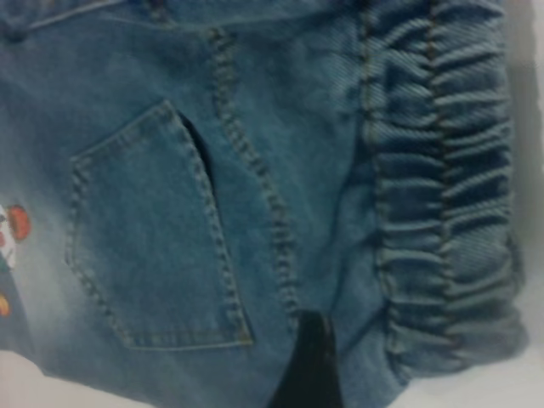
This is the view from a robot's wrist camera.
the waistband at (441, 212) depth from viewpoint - 14.5 centimeters
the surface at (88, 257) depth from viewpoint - 30.1 centimeters
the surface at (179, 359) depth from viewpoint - 26.9 centimeters
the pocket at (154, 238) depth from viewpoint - 26.1 centimeters
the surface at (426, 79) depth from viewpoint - 14.3 centimeters
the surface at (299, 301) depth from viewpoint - 19.8 centimeters
